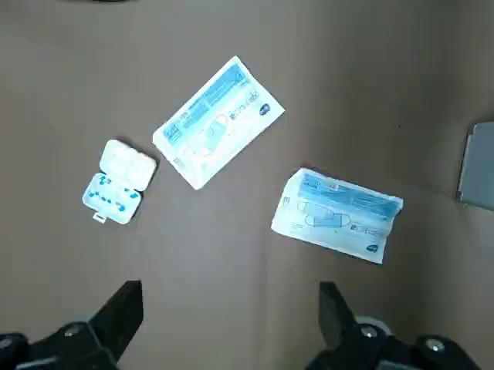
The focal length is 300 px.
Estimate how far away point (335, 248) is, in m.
0.629
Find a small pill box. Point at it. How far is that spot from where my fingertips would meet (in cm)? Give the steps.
Where the fingertips would meet: at (232, 286), depth ≈ 15.6 cm
Small pill box: at (112, 194), depth ≈ 63.4 cm
Ahead = object depth - fingertip depth = 63.4 - 15.6 = 47.8 cm
Right of the fingertips ≈ -28.1 cm
Down from the fingertips ≈ -3.9 cm
Total distance = √(ahead² + right² + down²) = √(47.8² + (-28.1)² + (-3.9)²) = 55.6 cm
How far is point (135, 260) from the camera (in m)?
0.662
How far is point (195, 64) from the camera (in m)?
0.601
